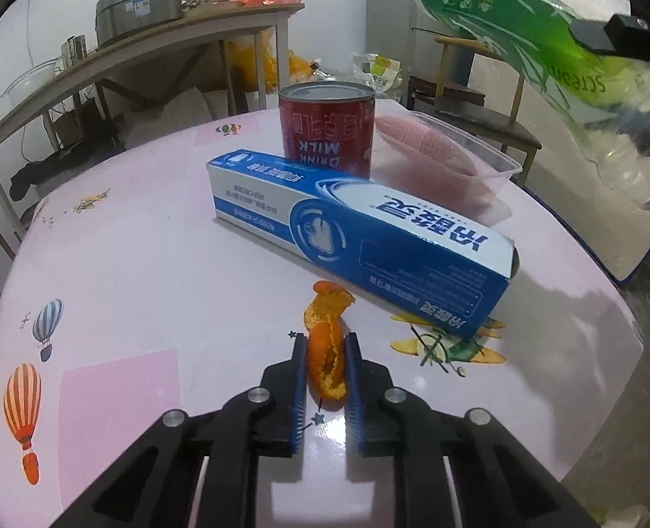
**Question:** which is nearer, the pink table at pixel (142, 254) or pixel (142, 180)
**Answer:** Of the pink table at pixel (142, 254) and pixel (142, 180), the lower depth value goes to the pink table at pixel (142, 254).

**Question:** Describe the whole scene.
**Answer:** A black gripper reaches over a pale pink table printed with hot-air balloons, with a piece of orange peel near its jaws. Behind the peel are a blue and white box, a red can and a clear plastic container holding something pink. Another table and a wooden chair stand in the background, and part of a green plastic bag shows at the upper right.

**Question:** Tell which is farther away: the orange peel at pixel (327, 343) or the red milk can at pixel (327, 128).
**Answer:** In this photo, of the orange peel at pixel (327, 343) and the red milk can at pixel (327, 128), the more distant one is the red milk can.

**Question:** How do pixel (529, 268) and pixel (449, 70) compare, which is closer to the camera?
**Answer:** Of pixel (529, 268) and pixel (449, 70), the one in front from the camera's view is pixel (529, 268).

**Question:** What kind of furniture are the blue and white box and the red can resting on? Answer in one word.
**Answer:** Table

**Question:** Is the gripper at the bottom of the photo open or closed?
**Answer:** Partly open

